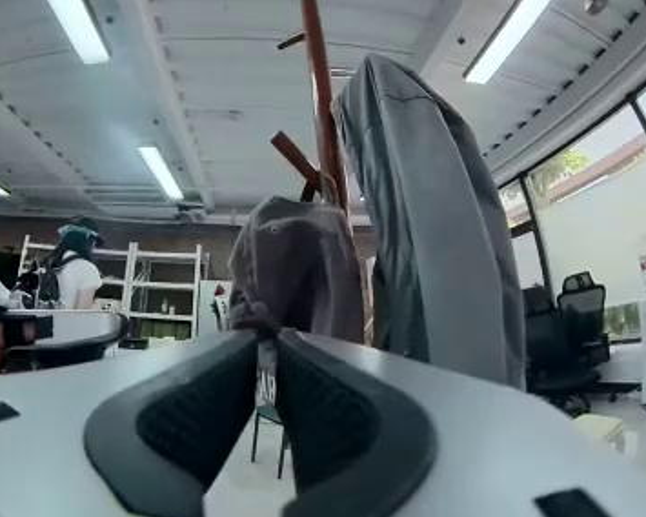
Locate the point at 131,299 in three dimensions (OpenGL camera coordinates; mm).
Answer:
(-2630, -690, -3364)

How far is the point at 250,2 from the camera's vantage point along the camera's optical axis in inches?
46.37

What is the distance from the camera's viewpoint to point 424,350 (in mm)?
217

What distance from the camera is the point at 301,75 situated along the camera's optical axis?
1.860 m

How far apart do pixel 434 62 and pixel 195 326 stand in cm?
372.4

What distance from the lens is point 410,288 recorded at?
0.232 metres

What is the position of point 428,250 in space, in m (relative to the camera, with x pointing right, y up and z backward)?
(0.083, 0.005, -0.219)

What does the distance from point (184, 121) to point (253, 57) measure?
100.7cm

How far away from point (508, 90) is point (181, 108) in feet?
10.301

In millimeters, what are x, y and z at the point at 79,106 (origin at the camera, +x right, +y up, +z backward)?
(-2276, 1343, -1695)

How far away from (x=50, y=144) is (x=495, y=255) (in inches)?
160.45

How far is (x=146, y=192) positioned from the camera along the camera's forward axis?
11.024ft

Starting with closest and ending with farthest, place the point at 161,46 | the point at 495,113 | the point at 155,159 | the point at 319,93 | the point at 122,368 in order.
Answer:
1. the point at 122,368
2. the point at 319,93
3. the point at 161,46
4. the point at 155,159
5. the point at 495,113

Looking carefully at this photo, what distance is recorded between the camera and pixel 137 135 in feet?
7.546

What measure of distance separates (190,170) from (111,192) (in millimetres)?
1557

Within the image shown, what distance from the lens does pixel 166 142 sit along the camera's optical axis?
98.66 inches

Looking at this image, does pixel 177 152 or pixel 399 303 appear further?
pixel 177 152

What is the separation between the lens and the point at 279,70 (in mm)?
1774

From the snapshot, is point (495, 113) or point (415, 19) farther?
point (495, 113)

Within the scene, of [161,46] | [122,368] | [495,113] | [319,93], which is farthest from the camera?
[495,113]

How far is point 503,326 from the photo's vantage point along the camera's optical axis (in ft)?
0.651

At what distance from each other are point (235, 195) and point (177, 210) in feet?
2.948
